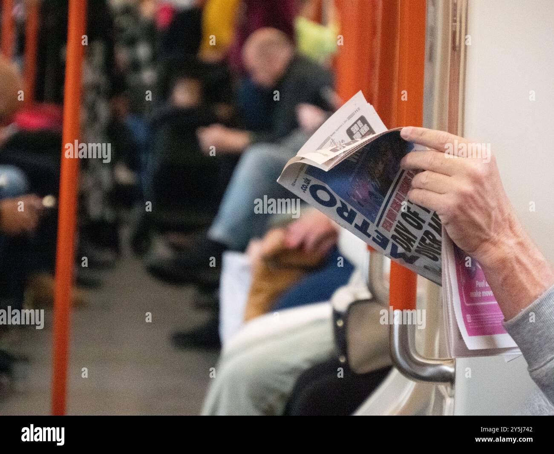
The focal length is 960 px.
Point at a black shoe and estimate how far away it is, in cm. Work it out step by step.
Position in the image: (190, 265)
Endpoints: (148, 270), (220, 261)
Size in pixels = √((220 - 148)² + (270 - 261)²) = 73 px
Physical size ≈ 29.2 cm
Distance = focal length × physical size / size in pixels = 960 × 29.2 / 73 = 384.0 cm
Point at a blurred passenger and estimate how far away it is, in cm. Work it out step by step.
Position in the image: (258, 154)
Endpoints: (196, 281), (300, 57)
Size in pixels = √((300 - 196)² + (281 - 57)²) = 247 px
Physical size ≈ 88.2 cm
Distance = focal length × physical size / size in pixels = 960 × 88.2 / 247 = 342.8 cm
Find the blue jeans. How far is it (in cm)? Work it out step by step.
Position in the image: (251, 189)
Endpoints: (223, 243), (295, 131)
Size in pixels = √((295 - 223)² + (243 - 131)²) = 133 px
Physical size ≈ 46.8 cm
Distance = focal length × physical size / size in pixels = 960 × 46.8 / 133 = 337.8 cm
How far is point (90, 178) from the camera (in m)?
4.421
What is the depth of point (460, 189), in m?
1.842
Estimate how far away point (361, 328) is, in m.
2.242
